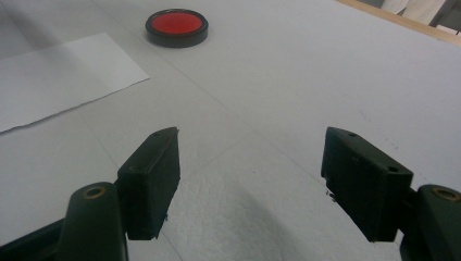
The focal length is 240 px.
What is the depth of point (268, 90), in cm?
21.2
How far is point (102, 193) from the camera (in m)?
0.064
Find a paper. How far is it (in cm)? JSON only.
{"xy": [57, 77], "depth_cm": 20.7}
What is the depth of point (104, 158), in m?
0.155
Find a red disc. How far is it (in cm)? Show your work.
Position in the image: (175, 23)
Edges: (151, 22), (201, 22)
Apparent span = 201 - 151 = 50 px
Actual span: about 5.5 cm
Distance from the camera = focal length * actual span / apparent span = 240 * 5.5 / 50 = 26.4 cm
